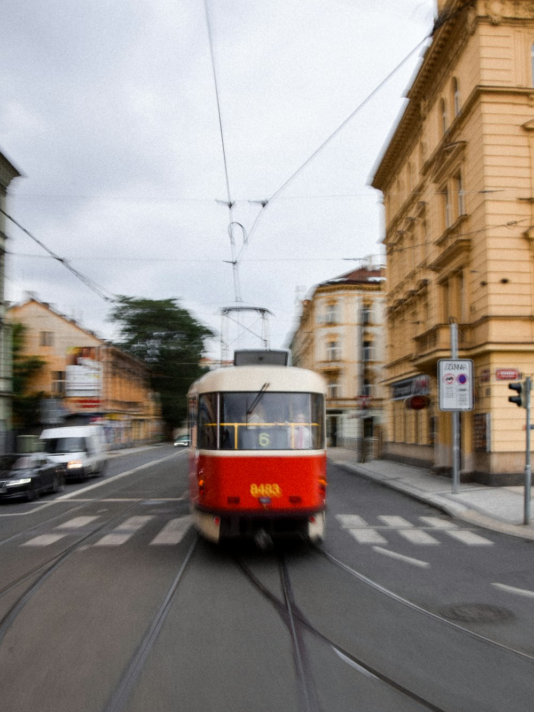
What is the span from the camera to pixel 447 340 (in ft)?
72.5

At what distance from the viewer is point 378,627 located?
19.9ft

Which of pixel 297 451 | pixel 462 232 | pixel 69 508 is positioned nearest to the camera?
pixel 297 451

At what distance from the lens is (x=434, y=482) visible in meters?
22.0

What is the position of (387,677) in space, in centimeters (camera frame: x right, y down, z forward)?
(85, 225, 482)

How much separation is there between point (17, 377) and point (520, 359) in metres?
36.6

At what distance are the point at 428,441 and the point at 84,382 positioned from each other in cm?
2854

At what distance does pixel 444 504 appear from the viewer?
16359mm

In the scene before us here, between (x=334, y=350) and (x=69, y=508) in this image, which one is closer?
(x=69, y=508)

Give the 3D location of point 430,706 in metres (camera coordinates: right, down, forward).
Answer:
(1.03, 2.20, 4.32)

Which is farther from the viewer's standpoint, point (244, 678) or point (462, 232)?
point (462, 232)

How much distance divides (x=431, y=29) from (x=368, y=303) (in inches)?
1931

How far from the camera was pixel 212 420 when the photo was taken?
32.1 ft

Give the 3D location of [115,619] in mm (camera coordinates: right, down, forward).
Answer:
(-1403, 2440, 6363)

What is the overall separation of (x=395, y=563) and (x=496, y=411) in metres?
12.1

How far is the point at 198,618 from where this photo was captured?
21.0 ft

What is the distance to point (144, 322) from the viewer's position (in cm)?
6762

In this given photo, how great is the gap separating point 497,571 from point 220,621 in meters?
4.23

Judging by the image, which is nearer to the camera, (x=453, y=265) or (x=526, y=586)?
(x=526, y=586)

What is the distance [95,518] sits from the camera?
46.4 ft

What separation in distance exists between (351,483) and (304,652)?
1839cm

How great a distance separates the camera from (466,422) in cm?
2219

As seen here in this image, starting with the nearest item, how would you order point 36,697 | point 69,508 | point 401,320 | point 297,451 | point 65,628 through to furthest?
point 36,697 < point 65,628 < point 297,451 < point 69,508 < point 401,320
